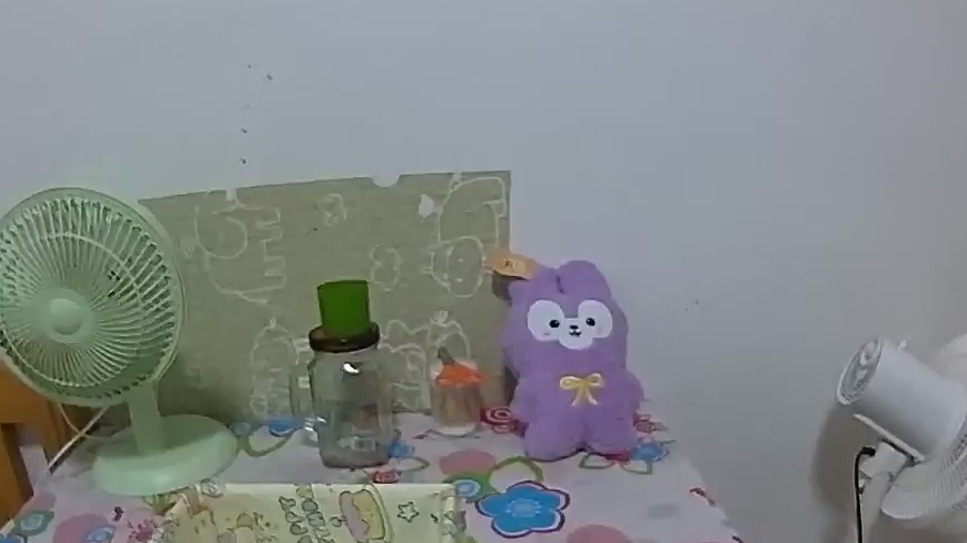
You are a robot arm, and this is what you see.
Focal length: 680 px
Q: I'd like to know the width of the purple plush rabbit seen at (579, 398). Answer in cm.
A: 12.3 centimetres
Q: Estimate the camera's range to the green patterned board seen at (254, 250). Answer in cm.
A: 75.9 centimetres
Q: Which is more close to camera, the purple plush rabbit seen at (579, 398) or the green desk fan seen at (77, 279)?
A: the green desk fan
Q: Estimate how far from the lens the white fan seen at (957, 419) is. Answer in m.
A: 0.650 metres
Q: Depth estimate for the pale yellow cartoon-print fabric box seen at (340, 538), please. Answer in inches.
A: 18.3 inches
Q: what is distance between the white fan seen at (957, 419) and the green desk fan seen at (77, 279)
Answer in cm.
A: 94.5 centimetres
